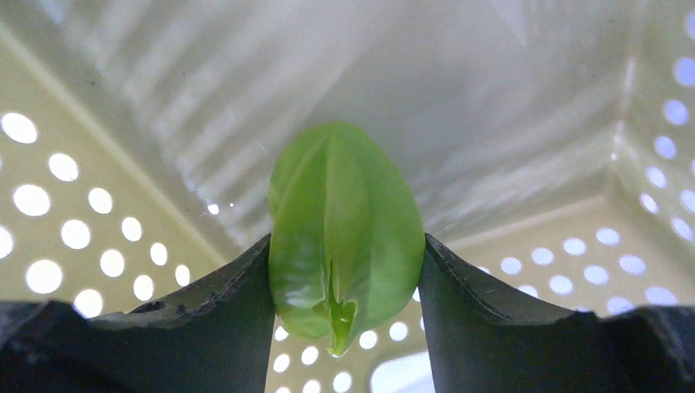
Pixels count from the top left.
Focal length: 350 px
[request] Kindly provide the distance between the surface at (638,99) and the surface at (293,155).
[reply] roughly 0.134 m
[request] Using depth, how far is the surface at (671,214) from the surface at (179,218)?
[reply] Approximately 0.203 m.
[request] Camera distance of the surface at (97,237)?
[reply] Estimated at 0.114 m.
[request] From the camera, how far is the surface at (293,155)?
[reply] It's roughly 0.129 m from the lens.
